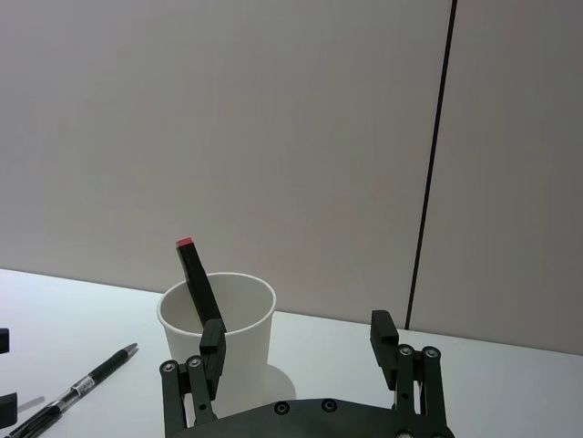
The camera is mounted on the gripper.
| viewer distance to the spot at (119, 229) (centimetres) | 47.2 |
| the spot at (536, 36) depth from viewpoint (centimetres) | 29.5 |
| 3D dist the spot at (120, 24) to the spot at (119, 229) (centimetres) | 24.4 |
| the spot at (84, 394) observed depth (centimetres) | 33.0 |
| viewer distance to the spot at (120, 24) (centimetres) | 37.4 |
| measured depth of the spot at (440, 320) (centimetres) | 40.9 |
